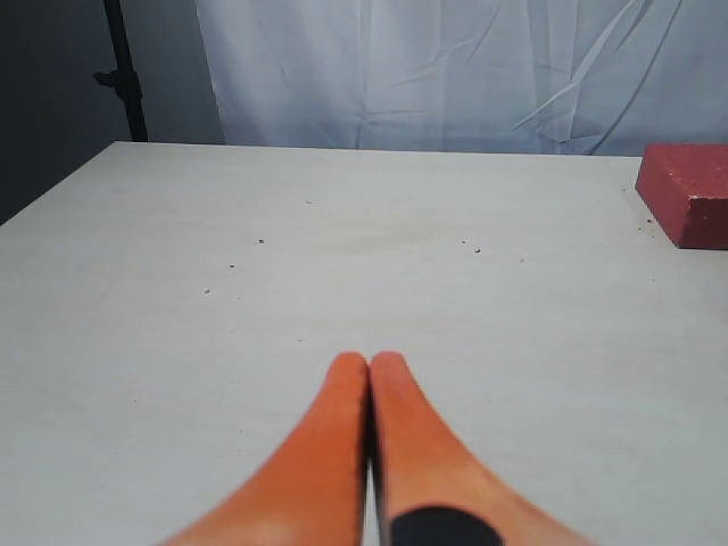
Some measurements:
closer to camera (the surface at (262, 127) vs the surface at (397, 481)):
The surface at (397, 481)
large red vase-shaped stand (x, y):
Not in the image
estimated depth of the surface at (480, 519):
6.2 cm
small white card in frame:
No
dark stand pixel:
(123, 74)
